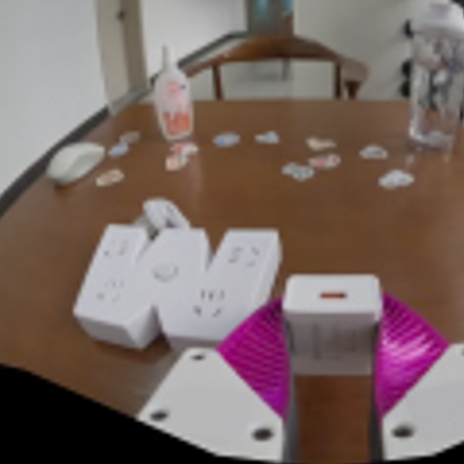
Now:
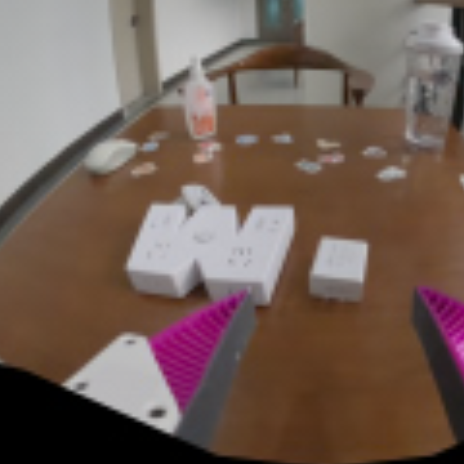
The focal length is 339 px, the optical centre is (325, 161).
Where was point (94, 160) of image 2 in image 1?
[57, 167]
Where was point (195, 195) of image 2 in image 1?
[159, 213]
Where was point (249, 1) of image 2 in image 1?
out of view
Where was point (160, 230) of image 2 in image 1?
[115, 261]
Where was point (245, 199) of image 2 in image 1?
[221, 216]
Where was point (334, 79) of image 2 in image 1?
[325, 70]
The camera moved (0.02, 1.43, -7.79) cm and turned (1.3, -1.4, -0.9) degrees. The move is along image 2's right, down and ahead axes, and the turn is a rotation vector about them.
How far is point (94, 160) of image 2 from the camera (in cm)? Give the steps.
Match in image 1: (57, 167)
Lens distortion: too large to triangulate
Depth ≈ 45.1 cm
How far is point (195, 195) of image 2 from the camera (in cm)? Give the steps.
Match in image 1: (159, 213)
Lens distortion: too large to triangulate
Depth ≈ 37.2 cm
